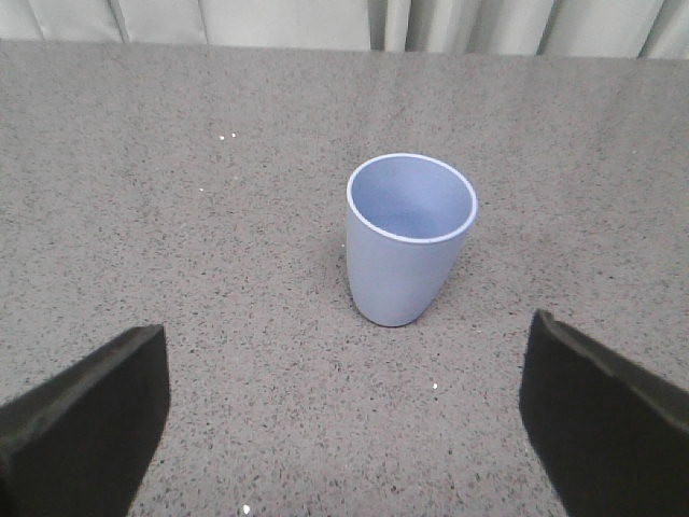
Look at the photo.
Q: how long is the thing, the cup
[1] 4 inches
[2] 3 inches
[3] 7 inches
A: 1
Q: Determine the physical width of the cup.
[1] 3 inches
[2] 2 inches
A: 1
